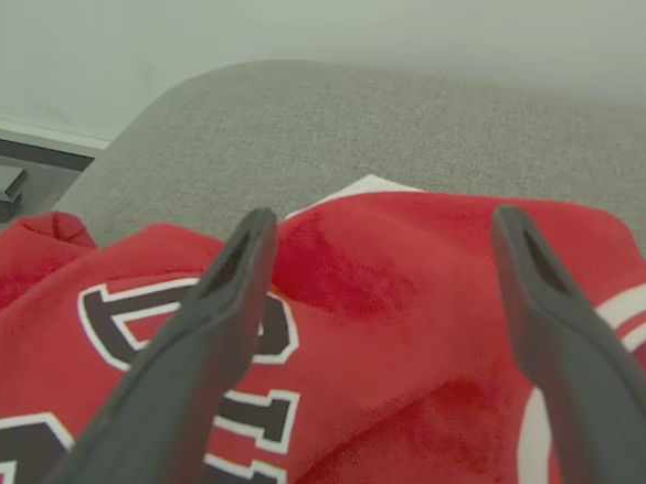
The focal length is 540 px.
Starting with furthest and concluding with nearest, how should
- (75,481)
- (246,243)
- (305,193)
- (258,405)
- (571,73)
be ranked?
(571,73) → (305,193) → (258,405) → (246,243) → (75,481)

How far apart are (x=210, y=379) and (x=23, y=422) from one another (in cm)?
10.8

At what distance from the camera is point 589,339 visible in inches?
2.90

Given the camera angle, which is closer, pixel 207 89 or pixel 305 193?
pixel 305 193

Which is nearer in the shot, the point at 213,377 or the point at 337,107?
the point at 213,377

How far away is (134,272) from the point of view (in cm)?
17.4

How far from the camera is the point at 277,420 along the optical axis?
0.434 ft

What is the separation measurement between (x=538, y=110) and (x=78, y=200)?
0.851ft

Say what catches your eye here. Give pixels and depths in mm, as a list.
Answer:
- red jersey (390, 361): 141 mm

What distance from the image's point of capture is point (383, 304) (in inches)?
6.12

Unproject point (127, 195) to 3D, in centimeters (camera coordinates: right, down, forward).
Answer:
(-10.2, -2.5, 29.1)

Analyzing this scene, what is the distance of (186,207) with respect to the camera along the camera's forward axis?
0.276 metres

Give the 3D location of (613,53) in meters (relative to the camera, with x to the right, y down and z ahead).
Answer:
(0.224, -0.146, 0.381)

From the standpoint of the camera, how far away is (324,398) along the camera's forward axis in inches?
5.27

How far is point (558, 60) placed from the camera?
15.74 inches

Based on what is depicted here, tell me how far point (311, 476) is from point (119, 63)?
20.73 inches

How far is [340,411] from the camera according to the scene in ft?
0.429

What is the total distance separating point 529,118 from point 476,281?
0.177m
